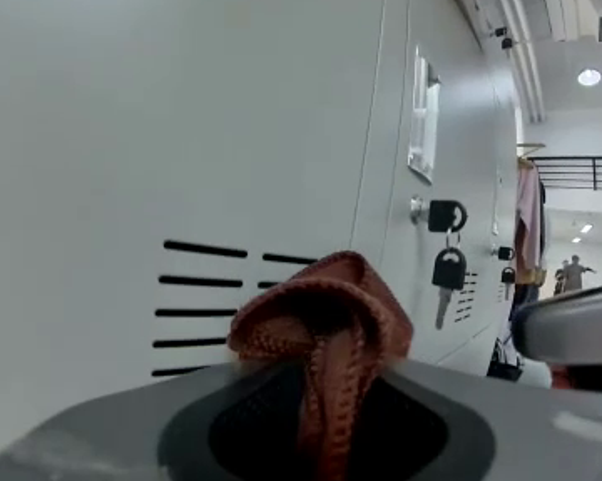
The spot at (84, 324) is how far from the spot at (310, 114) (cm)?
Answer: 10.9 centimetres.
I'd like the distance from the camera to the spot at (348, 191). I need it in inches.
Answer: 4.6 inches.
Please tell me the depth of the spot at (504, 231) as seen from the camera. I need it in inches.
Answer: 16.0 inches.
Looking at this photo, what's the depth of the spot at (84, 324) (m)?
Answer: 0.059 metres.
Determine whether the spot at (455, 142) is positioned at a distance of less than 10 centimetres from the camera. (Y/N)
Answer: N.
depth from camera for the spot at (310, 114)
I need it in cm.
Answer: 9.7 centimetres.
